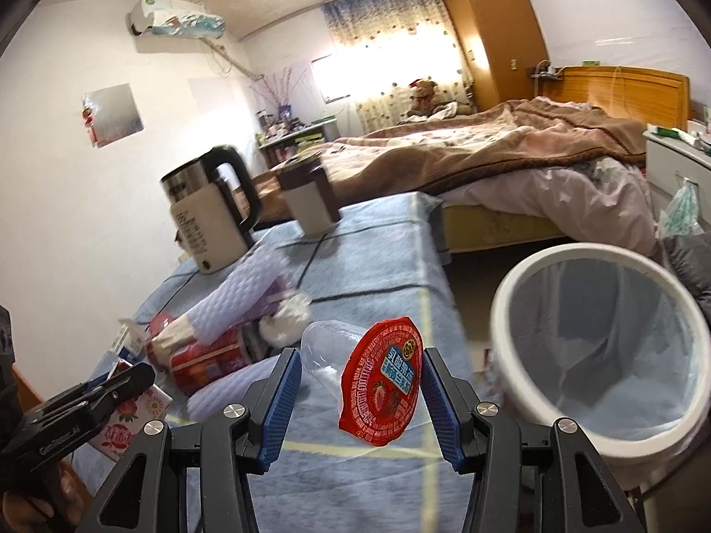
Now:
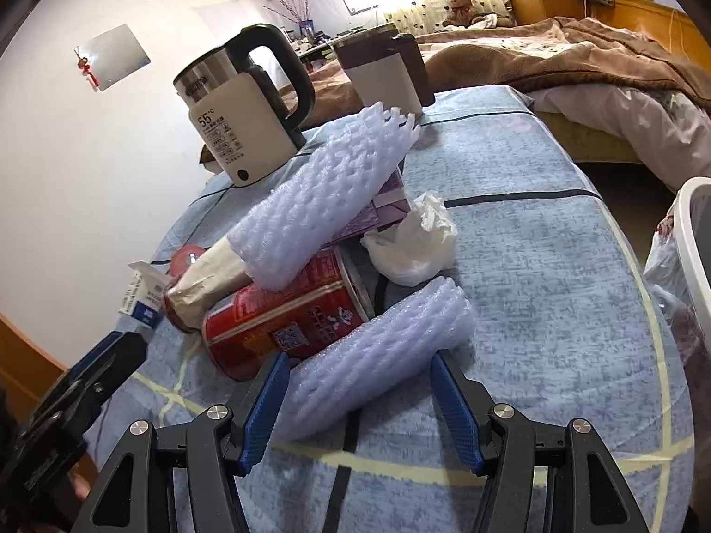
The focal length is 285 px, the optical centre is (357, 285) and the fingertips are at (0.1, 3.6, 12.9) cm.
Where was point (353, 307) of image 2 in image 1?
[243, 357]
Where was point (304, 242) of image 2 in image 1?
[221, 321]
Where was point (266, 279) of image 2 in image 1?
[202, 339]
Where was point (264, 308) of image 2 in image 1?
[202, 353]
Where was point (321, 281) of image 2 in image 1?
[229, 342]
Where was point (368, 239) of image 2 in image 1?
[263, 320]
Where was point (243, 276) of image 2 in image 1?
[192, 336]
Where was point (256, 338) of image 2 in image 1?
[197, 369]
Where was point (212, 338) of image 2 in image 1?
[175, 367]
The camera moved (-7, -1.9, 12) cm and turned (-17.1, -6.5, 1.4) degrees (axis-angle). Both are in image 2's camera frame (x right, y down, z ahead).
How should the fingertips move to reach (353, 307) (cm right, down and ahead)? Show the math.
Same point in image 1: (243, 357)
Lens distortion: too large to triangulate
Estimated depth ≈ 12.3 cm
Right of the camera = (x - centre x) · depth / focal length = (353 - 357) · 12.3 / 285 = -0.2 cm
Down from the camera = (y - centre y) · depth / focal length = (307 - 285) · 12.3 / 285 = 0.9 cm
Offset = (right, down, depth) - fingertips = (-0.2, 0.9, 12.3) - (0.1, 3.6, 12.9) = (-0.3, -2.7, -0.6) cm
Would closing now pinch that exact spot? no
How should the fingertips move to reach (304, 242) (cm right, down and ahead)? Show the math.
Same point in image 1: (221, 321)
Lens distortion: too large to triangulate
Estimated depth ≈ 11.7 cm
Right of the camera = (x - centre x) · depth / focal length = (304 - 357) · 11.7 / 285 = -2.2 cm
Down from the camera = (y - centre y) · depth / focal length = (242 - 285) · 11.7 / 285 = -1.8 cm
Offset = (right, down, depth) - fingertips = (-2.2, -1.8, 11.7) - (0.1, 3.6, 12.9) = (-2.3, -5.4, -1.2) cm
Would closing now pinch that exact spot? no
